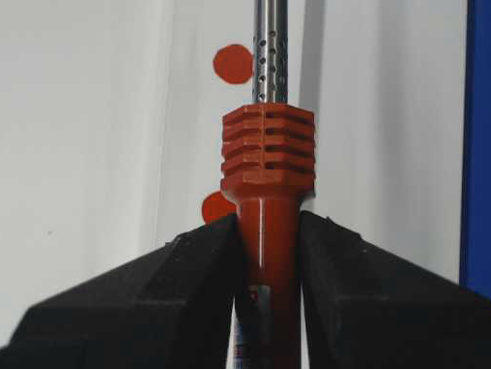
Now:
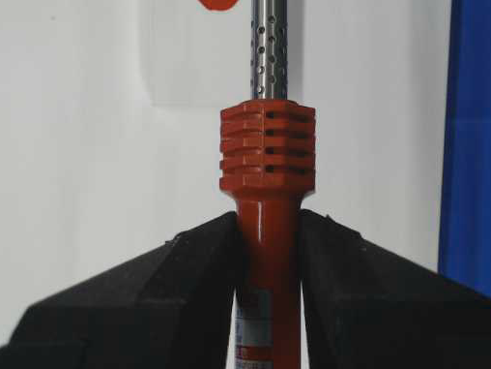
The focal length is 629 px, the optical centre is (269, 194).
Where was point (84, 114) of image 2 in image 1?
hidden
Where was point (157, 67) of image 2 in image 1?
hidden
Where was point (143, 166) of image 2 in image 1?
hidden
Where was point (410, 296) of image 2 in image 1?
on the gripper
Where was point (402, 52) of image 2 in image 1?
[430, 248]
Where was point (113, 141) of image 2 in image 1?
hidden
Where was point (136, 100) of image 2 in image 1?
hidden
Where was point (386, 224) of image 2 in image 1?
out of view
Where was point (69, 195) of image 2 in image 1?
out of view
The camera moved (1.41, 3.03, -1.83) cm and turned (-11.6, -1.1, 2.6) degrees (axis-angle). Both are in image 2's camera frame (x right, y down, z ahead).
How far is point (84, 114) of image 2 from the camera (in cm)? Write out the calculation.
Same point in image 1: hidden, so can't triangulate
Estimated depth ~ 28.0 cm
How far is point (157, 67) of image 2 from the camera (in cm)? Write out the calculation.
Same point in image 1: hidden, so can't triangulate
Estimated depth ~ 27.9 cm
